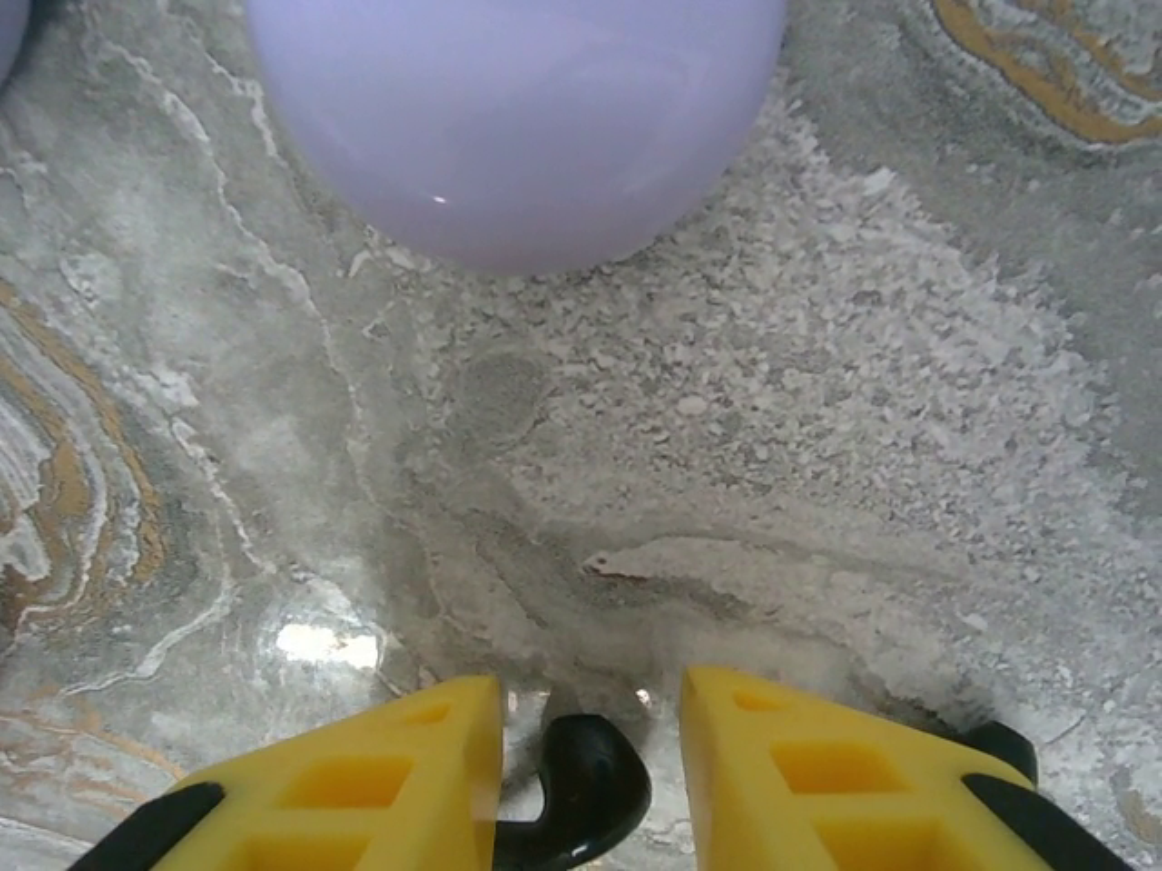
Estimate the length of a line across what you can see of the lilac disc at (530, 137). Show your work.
Real size ≈ 4.2 cm
Edges: (289, 137), (745, 137)
Apparent size = 745 − 289 = 456 px
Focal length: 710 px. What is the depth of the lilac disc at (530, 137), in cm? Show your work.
Distance from the camera = focal length × real size / apparent size = 710 × 4.2 / 456 = 6.5 cm
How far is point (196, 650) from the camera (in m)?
0.095
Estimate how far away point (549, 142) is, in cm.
6.3
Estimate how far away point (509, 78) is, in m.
0.061
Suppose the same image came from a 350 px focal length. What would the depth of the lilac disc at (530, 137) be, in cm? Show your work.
Distance from the camera = focal length × real size / apparent size = 350 × 4.2 / 456 = 3.2 cm
